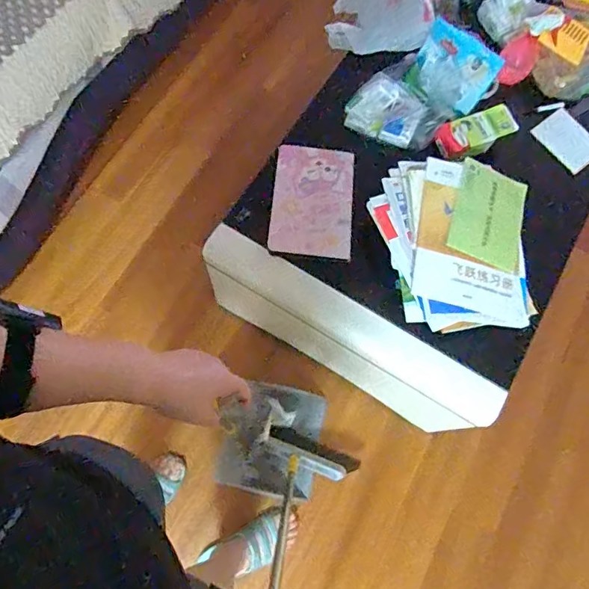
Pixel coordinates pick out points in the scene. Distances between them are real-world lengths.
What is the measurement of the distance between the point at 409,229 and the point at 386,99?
1.207ft

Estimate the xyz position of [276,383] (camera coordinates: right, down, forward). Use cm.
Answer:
(-5.1, 25.8, 142.1)

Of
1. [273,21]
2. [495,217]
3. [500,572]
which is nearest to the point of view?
[495,217]

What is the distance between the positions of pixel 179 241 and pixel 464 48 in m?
0.962

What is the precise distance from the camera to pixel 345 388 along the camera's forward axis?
136.0cm

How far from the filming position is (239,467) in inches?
50.14

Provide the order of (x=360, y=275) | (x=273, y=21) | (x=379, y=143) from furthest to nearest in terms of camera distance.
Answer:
(x=273, y=21) > (x=379, y=143) > (x=360, y=275)

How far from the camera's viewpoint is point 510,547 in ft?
4.384

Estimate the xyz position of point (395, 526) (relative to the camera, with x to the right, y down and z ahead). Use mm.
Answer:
(260, 599, 1257)

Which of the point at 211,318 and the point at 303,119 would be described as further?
the point at 211,318

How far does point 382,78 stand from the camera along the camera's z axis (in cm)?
115.2

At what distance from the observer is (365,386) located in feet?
4.373

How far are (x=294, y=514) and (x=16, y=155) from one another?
111.5cm

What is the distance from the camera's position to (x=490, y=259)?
0.928 metres

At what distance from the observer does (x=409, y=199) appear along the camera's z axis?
988 mm

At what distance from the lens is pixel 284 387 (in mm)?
1347

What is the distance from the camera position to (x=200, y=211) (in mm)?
1592

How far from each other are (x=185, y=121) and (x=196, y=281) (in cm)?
57.2

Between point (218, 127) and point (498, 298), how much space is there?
3.762ft

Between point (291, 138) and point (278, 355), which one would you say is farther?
point (278, 355)

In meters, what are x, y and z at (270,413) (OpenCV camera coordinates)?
(-0.063, 0.321, 1.313)

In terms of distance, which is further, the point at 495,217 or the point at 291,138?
the point at 291,138

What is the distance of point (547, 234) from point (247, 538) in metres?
1.053
